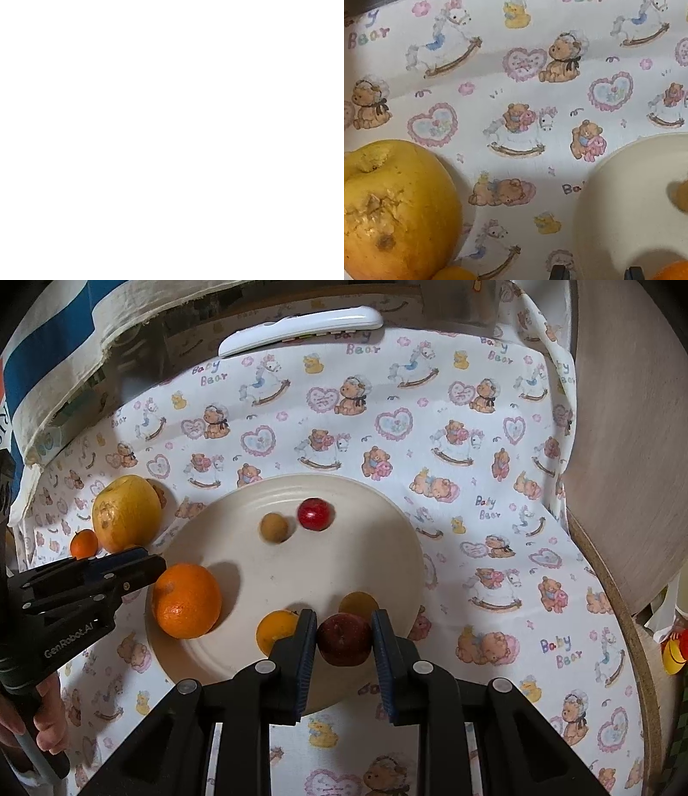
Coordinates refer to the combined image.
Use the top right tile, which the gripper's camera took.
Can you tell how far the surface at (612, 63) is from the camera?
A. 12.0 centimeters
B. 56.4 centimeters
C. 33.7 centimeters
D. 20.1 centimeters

D. 20.1 centimeters

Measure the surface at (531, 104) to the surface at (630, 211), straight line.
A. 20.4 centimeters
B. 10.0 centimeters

B. 10.0 centimeters

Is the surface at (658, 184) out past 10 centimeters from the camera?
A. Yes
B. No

A. Yes

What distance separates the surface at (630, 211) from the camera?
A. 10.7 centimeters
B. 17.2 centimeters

B. 17.2 centimeters

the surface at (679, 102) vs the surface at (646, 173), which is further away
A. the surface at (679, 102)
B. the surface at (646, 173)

A. the surface at (679, 102)

